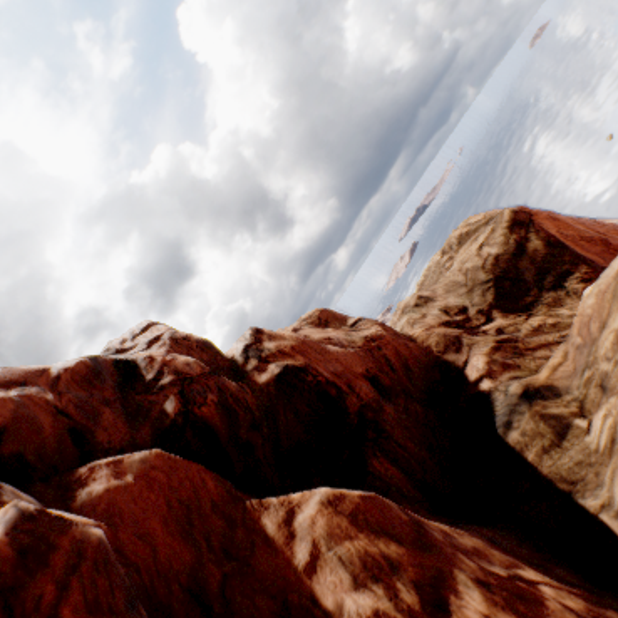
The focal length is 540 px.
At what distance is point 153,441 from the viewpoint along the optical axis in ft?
33.8

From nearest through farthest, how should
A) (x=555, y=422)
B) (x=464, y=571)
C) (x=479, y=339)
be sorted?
(x=464, y=571), (x=555, y=422), (x=479, y=339)

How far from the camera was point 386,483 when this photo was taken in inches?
452

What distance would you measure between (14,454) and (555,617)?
7.68 meters

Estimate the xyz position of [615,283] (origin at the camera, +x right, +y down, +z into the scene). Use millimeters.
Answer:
(6246, -512, 11222)

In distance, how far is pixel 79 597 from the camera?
4.36 m

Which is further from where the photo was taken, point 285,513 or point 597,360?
point 597,360

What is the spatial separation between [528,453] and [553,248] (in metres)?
9.32

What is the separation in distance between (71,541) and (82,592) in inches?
20.4

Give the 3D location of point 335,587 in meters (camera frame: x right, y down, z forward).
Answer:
(0.32, 3.41, 6.60)

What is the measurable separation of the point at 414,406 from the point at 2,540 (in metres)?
12.6

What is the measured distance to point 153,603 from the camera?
6.11 meters

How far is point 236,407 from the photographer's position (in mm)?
11977

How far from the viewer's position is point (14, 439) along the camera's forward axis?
26.4 ft

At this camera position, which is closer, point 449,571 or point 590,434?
point 449,571

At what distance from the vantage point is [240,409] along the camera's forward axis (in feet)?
39.4

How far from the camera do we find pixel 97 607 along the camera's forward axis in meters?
4.53

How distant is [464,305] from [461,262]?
2599mm

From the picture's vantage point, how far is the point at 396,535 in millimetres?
7676

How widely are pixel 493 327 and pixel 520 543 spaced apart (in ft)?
30.9

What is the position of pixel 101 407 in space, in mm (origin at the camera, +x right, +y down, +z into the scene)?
(-4107, 1950, 10413)

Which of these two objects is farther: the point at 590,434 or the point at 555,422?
the point at 555,422

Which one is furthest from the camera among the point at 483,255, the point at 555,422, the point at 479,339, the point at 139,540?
the point at 483,255
